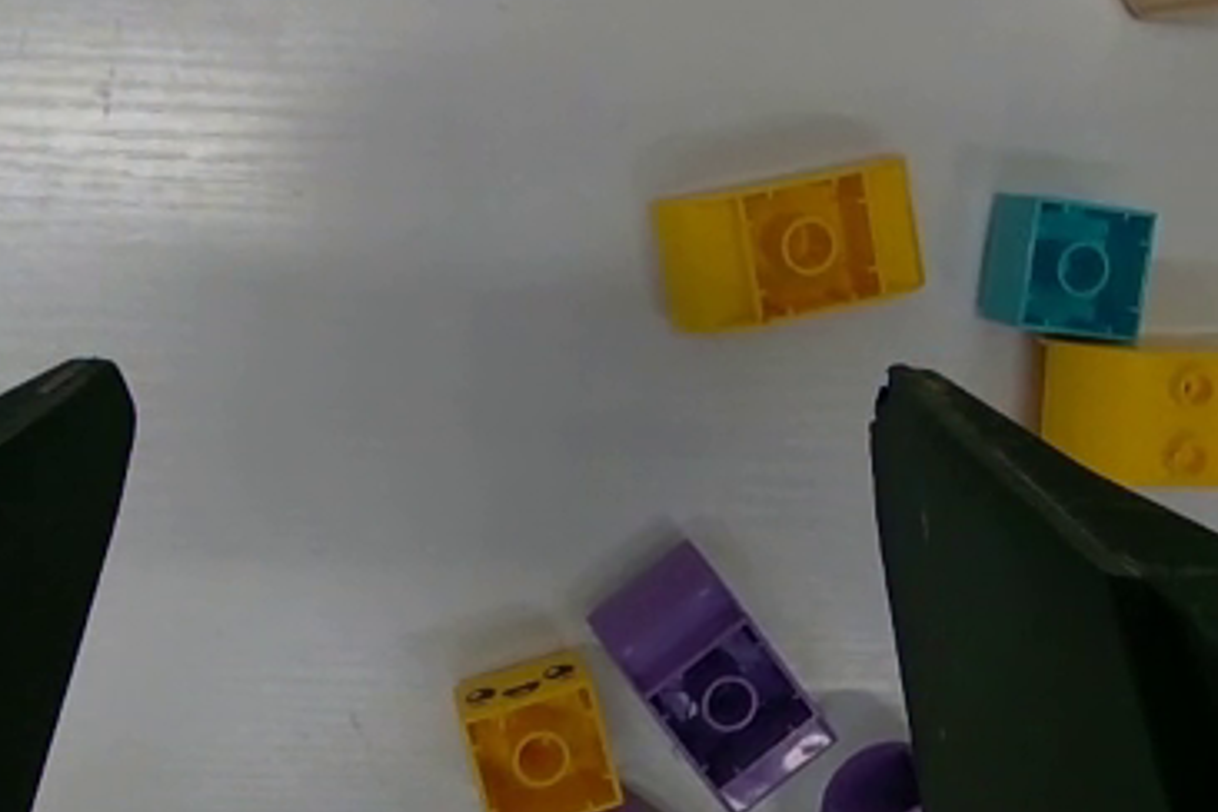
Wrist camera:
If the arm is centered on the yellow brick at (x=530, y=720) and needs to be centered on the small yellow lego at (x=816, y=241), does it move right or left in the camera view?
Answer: Right
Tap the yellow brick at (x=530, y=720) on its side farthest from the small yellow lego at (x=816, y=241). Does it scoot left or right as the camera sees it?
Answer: Right
